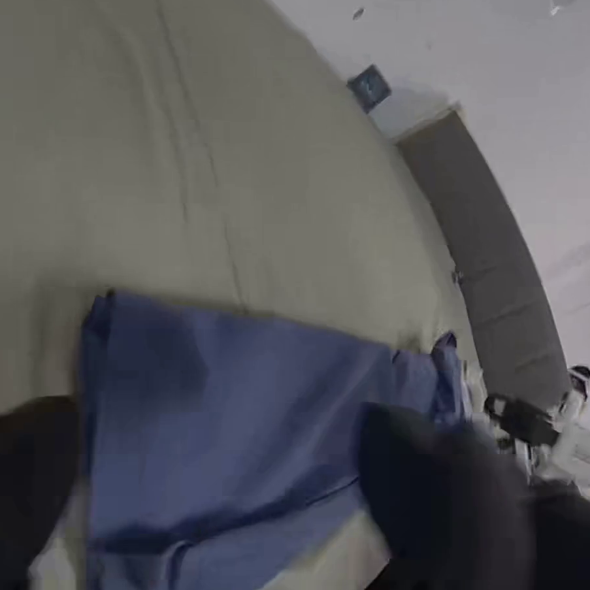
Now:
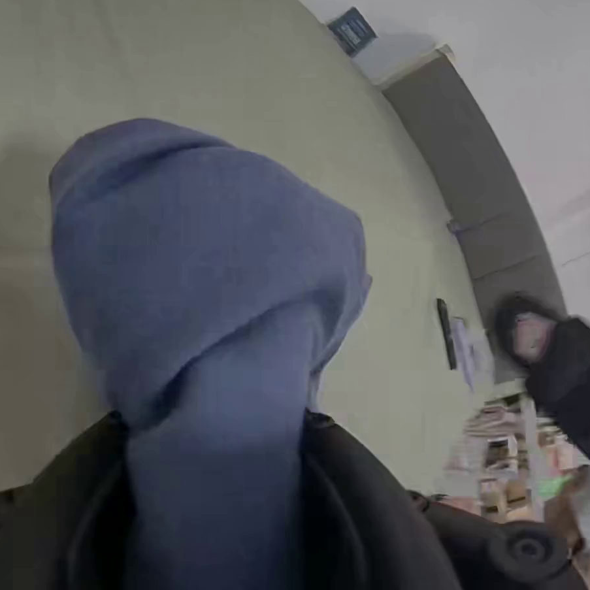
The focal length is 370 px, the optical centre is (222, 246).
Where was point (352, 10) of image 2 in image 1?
[371, 68]
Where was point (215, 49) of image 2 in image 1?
[258, 104]
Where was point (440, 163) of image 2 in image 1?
[446, 215]
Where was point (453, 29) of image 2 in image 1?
[464, 86]
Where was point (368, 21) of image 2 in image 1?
[385, 78]
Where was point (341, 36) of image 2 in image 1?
[359, 93]
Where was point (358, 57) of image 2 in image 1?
[374, 112]
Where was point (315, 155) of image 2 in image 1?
[336, 203]
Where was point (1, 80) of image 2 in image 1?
[105, 117]
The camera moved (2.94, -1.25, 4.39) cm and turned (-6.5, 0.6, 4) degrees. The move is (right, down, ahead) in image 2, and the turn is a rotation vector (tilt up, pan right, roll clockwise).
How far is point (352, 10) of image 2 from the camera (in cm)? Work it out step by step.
Same point in image 1: (371, 68)
Lens distortion: too large to triangulate
Depth ≈ 101.2 cm
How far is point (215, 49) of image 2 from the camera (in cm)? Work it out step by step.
Same point in image 1: (258, 104)
Lens distortion: too large to triangulate
Depth ≈ 32.5 cm
